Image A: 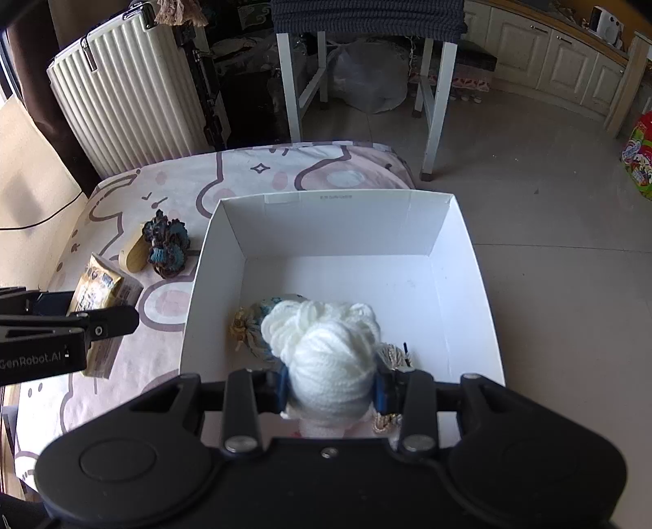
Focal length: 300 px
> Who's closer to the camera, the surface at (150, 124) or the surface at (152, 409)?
The surface at (152, 409).
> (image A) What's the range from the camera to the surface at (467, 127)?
Around 41.1 in.
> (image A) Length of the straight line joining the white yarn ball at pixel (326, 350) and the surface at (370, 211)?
Around 10.4 in.
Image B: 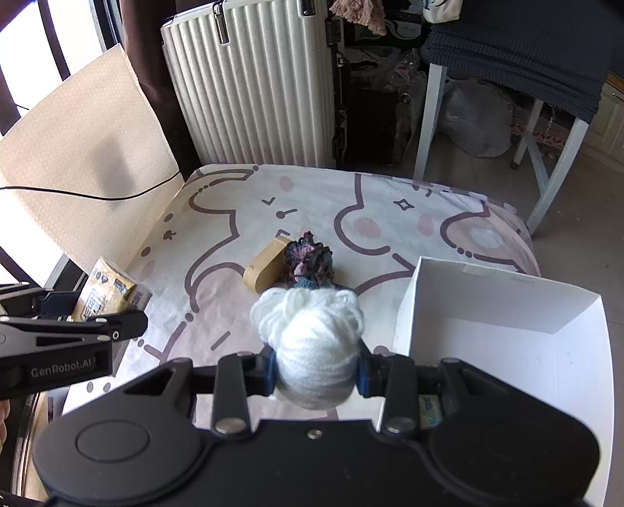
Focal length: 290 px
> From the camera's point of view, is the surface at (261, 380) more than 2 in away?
Yes.
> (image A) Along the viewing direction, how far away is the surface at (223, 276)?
Around 12.5 in.
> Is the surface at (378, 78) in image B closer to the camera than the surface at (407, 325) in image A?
No.
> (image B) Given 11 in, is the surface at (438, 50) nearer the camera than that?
No.
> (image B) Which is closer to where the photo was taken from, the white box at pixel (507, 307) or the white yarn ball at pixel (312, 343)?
The white yarn ball.
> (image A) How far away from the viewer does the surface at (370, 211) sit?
Around 13.5 in.
